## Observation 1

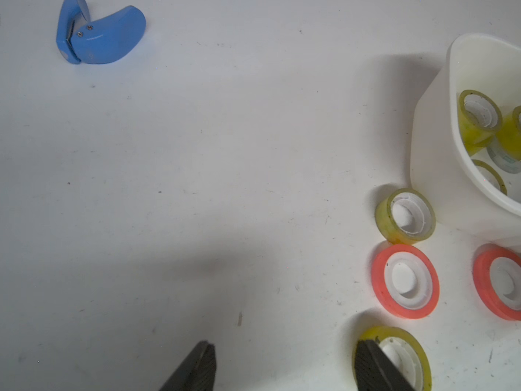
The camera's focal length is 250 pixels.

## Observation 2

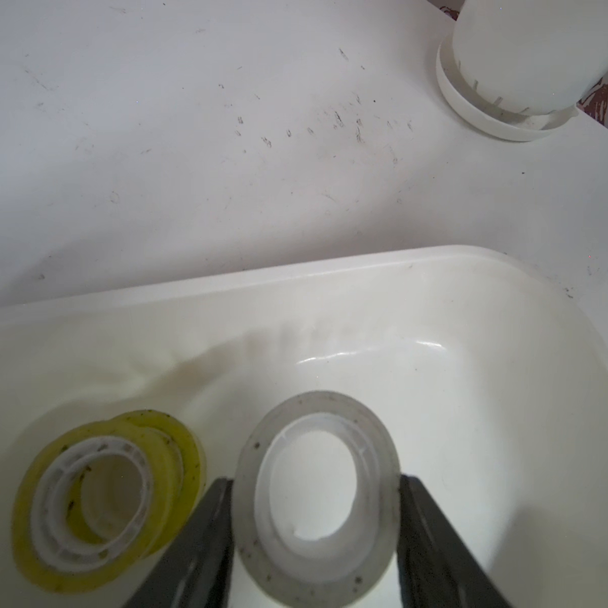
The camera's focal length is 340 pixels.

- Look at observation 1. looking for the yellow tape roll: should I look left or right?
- Right
